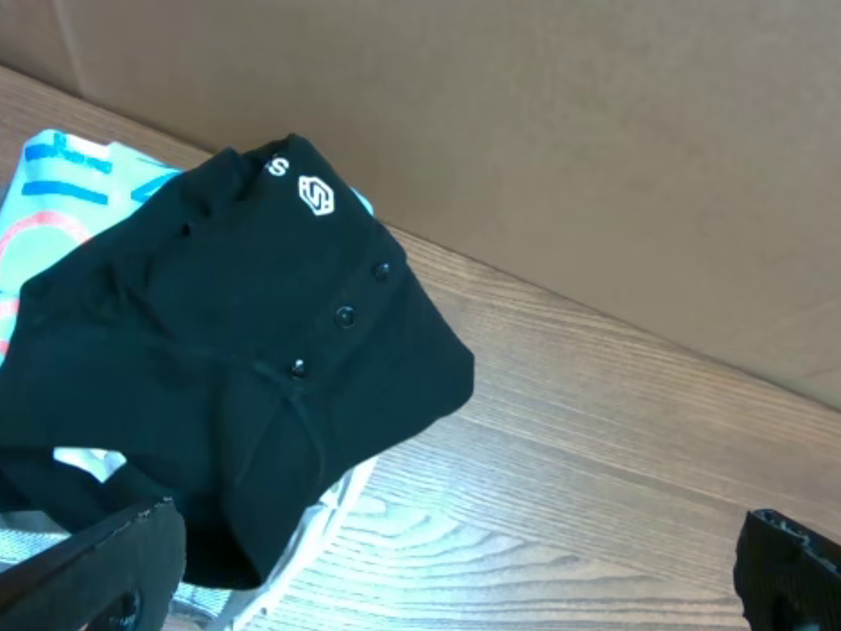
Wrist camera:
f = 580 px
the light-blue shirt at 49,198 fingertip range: 0.329 metres
